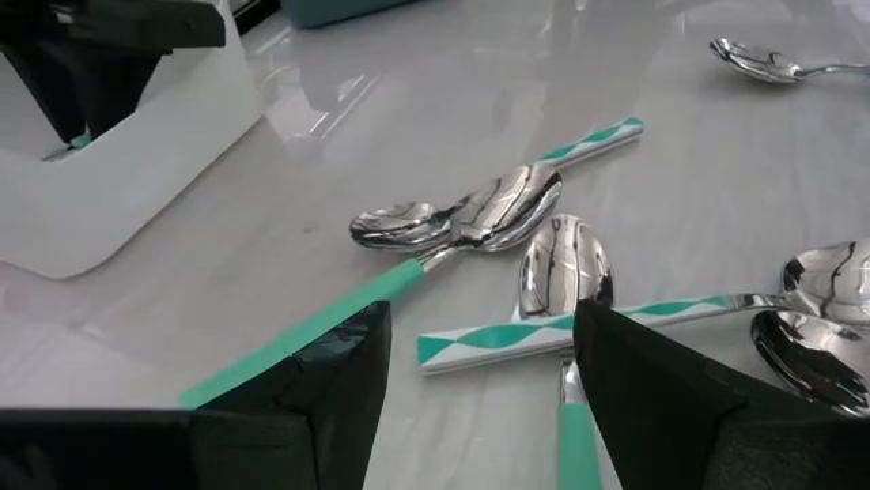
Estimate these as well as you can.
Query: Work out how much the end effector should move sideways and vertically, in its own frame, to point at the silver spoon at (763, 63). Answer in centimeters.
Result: right 18.7 centimeters, up 7.1 centimeters
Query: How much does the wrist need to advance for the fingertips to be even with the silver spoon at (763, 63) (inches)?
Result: approximately 7.6 inches
